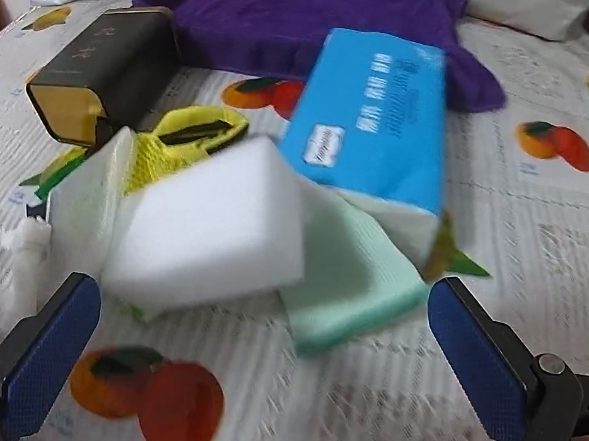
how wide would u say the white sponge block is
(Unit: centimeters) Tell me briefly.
5.4 centimetres or so.
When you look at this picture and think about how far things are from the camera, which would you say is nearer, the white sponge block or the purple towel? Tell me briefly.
The white sponge block sits closer.
